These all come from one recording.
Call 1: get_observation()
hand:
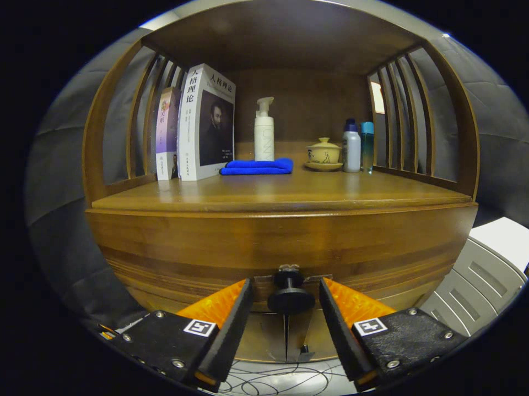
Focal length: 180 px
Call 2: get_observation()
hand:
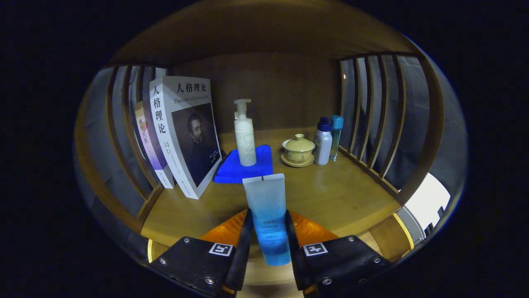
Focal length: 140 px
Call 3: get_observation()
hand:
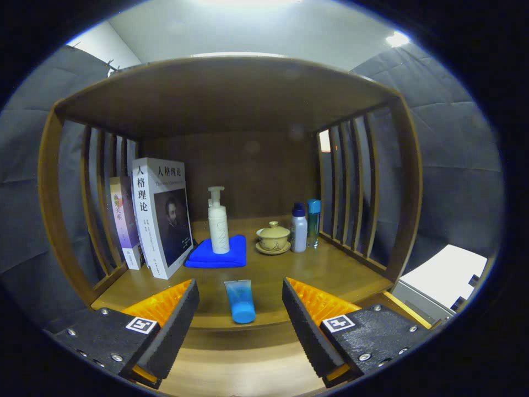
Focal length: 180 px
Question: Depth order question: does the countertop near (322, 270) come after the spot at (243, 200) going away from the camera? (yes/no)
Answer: no

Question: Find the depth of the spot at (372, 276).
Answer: 28.8 centimeters

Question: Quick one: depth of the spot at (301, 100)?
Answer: 29.2 centimeters

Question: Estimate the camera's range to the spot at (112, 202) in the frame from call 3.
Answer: 28.0 centimeters

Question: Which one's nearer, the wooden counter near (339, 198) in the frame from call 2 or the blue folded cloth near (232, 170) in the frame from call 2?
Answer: the wooden counter

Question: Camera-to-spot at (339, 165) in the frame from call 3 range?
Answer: 45.0 centimeters

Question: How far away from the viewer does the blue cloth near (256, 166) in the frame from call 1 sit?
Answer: 39.9 centimeters

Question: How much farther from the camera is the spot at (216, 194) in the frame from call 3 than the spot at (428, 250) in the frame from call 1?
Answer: 27.6 centimeters

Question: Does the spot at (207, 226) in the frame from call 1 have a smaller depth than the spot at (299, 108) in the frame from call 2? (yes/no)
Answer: yes

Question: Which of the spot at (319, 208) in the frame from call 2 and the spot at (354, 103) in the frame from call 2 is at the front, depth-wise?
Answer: the spot at (319, 208) in the frame from call 2

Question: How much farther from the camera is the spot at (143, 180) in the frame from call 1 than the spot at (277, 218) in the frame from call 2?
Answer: 18.7 centimeters

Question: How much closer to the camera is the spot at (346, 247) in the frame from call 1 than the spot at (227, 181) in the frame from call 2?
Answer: 16.2 centimeters

